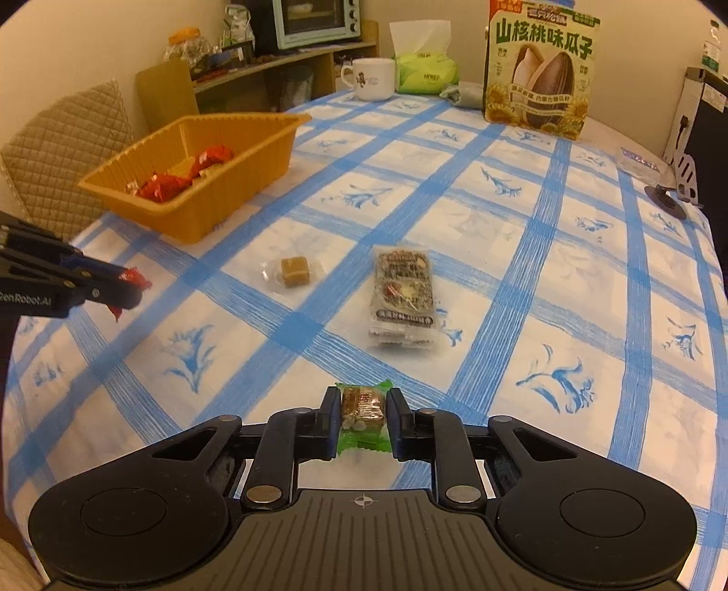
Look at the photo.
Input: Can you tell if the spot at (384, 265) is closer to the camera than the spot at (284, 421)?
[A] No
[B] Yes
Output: [A]
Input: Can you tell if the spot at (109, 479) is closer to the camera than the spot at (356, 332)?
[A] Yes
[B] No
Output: [A]
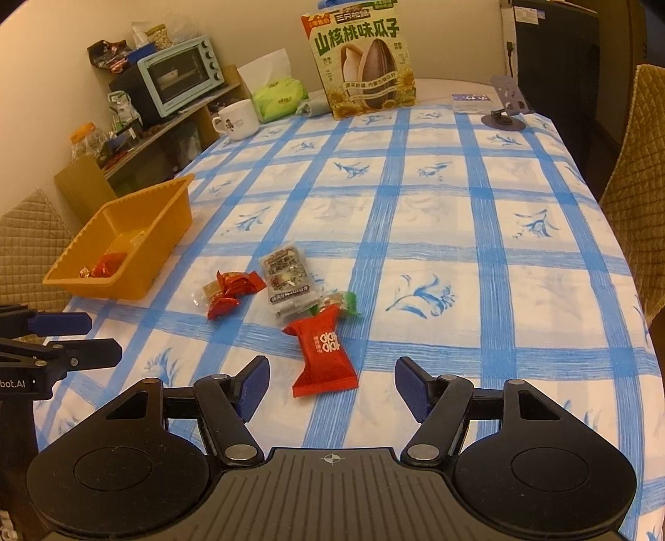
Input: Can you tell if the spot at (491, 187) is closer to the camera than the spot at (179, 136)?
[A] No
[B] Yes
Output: [B]
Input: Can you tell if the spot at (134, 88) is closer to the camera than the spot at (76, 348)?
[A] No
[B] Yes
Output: [A]
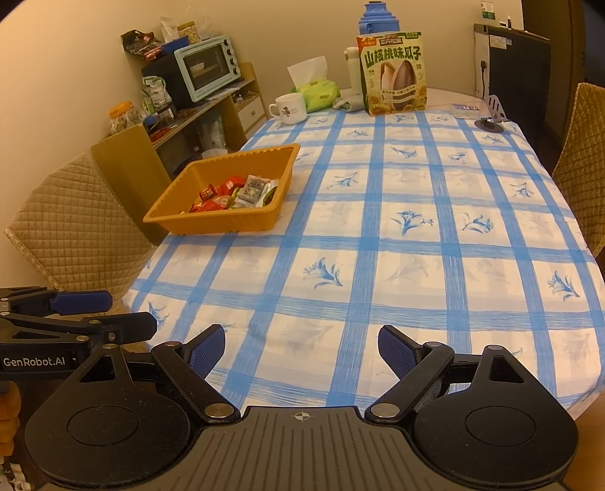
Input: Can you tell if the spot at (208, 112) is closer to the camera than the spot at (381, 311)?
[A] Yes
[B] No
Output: [B]
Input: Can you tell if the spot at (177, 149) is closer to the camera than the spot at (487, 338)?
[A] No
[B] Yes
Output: [A]
